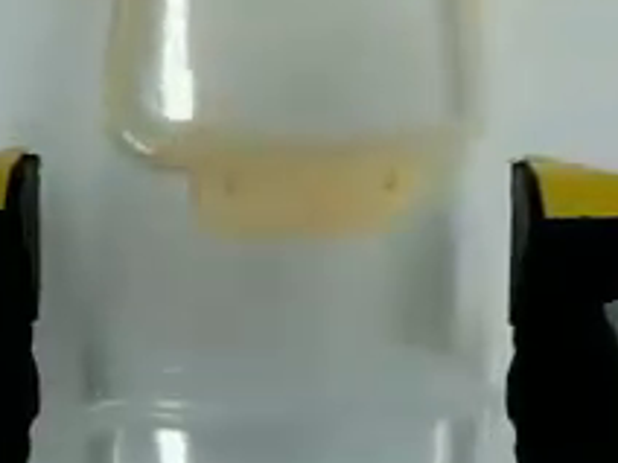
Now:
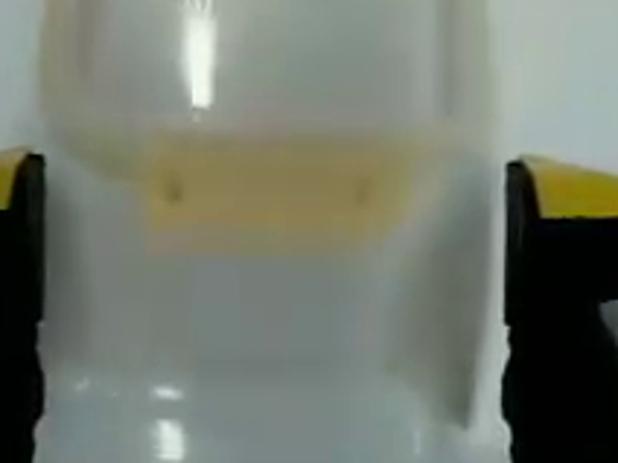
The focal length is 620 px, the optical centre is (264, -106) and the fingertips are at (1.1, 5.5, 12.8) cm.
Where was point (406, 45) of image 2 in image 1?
[415, 53]
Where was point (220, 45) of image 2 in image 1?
[244, 52]
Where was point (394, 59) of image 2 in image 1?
[405, 66]
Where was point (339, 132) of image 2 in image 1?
[356, 130]
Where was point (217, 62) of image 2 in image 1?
[242, 68]
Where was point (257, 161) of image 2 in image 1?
[287, 158]
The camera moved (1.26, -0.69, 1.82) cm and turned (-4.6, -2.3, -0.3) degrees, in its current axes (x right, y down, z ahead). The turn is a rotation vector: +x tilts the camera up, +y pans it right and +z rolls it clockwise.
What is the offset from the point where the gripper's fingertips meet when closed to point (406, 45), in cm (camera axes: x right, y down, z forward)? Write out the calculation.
In image 1: (415, 53)
Lens distortion: small
Corrected for the turn = (415, 53) rotated by (4.6, 2.3, 0.3) degrees = (438, 3)
Shift in y = 3 − 45 = -42 px
Pixels from centre = 3 − (-106) = 109 px
Depth = (focal length × move down − pixels from centre × move ahead) / shift = (620 × (-0.69) − 109 × 1.82) / (-42) = (-427.8 − 198.38) / (-42) = -626.18 / (-42) = 14.9 cm
Right of the camera ≈ 3.6 cm
Down from the camera ≈ 3.8 cm
From the fingertips = (right, down, depth) − fingertips = (3.6, 3.8, 14.9) − (1.1, 5.5, 12.8) = (2.5, -1.7, 2.1) cm
Between the fingers? no
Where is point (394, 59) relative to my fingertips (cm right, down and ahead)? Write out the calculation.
In image 1: (405, 66)
Lens distortion: small
Corrected for the turn = (405, 66) rotated by (4.6, 2.3, 0.3) degrees = (428, 16)
Shift in y = 16 − 59 = -43 px
Pixels from centre = 16 − (-106) = 122 px
Depth = (focal length × move down − pixels from centre × move ahead) / shift = (620 × (-0.69) − 122 × 1.82) / (-43) = (-427.8 − 222.04) / (-43) = -649.84 / (-43) = 15.1 cm
Right of the camera ≈ 3.3 cm
Down from the camera ≈ 4.2 cm
From the fingertips = (right, down, depth) − fingertips = (3.3, 4.2, 15.1) − (1.1, 5.5, 12.8) = (2.2, -1.3, 2.3) cm
Between the fingers? no
